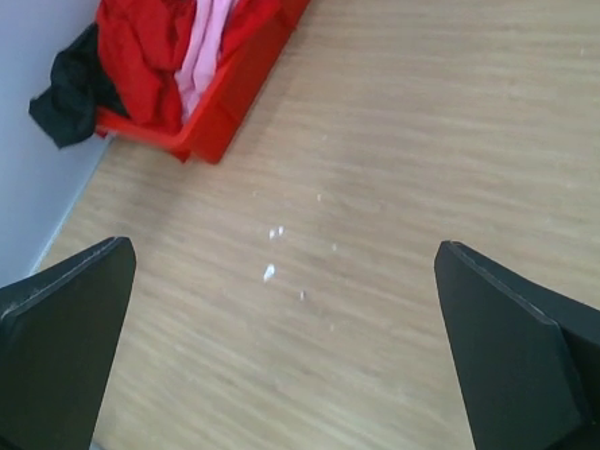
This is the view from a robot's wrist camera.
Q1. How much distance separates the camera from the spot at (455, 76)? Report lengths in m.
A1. Roughly 0.520 m from the viewpoint.

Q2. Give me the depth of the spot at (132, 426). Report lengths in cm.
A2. About 52.4 cm.

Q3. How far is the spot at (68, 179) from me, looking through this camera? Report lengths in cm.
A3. 78.2 cm from the camera.

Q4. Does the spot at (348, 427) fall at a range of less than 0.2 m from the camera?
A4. No.

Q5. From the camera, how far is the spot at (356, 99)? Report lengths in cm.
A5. It's roughly 56.5 cm from the lens.

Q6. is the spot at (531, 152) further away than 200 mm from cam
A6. Yes.

